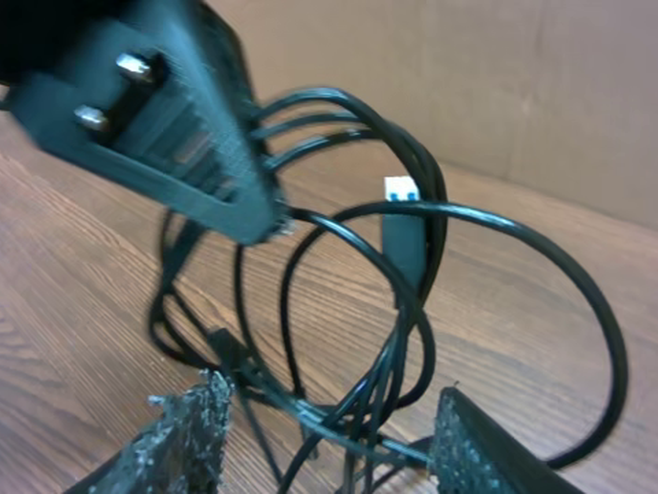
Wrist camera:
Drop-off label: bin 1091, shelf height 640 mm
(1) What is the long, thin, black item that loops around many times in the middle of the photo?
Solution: It is a bundled black cable.
(2) Now find how far the brown cardboard wall at (586, 96) is from the surface at (522, 287). Measure in centimeters. Tell me briefly.
Solution: 22.5 cm or so.
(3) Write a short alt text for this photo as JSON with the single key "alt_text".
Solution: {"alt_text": "Close-up from a gripper's camera of tangled black loops above a brown wood-grain surface, with a plain tan backdrop."}
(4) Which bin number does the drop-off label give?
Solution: Bin 1091
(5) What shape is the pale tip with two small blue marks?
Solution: The pale tip is roughly rectangular.
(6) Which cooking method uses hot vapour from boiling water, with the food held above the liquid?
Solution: Steaming
